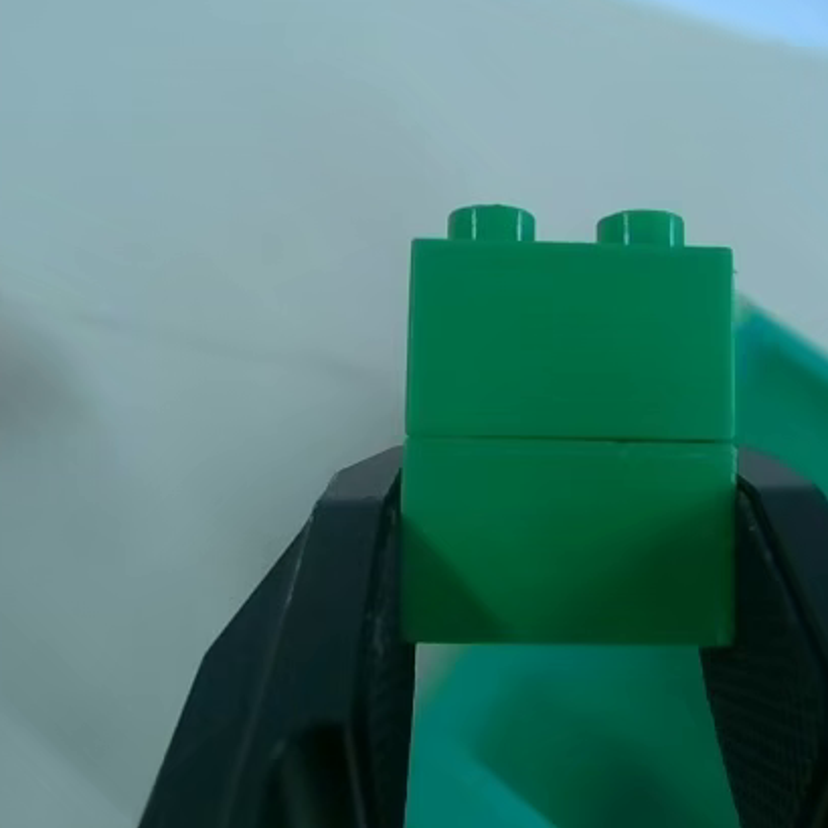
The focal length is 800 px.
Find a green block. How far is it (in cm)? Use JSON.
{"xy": [535, 539], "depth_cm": 8.0}
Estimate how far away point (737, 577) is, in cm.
7.8
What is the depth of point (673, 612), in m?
0.079
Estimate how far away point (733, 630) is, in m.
0.079
